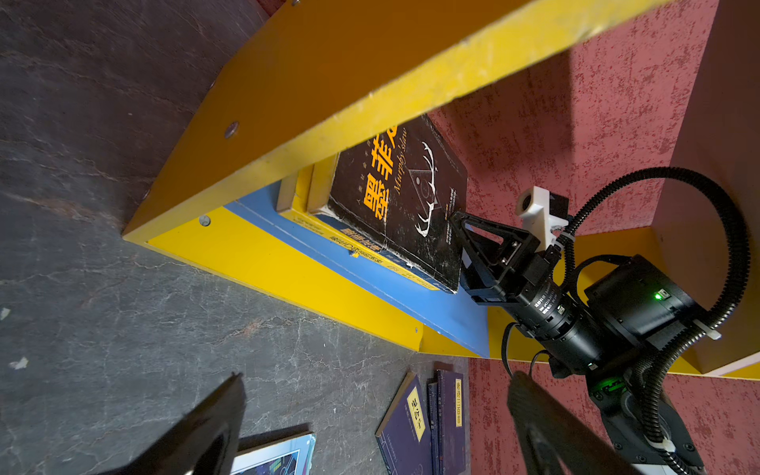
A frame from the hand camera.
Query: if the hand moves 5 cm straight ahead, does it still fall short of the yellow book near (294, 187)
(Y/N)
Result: Y
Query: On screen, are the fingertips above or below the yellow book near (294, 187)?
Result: below
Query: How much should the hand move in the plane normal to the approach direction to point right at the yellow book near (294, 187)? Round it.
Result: 4 cm left and 4 cm up
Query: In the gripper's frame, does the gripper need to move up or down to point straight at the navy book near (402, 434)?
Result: down
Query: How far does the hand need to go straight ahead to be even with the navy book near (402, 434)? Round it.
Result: about 20 cm
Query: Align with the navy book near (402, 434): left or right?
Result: right
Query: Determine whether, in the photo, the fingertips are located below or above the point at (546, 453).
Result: above
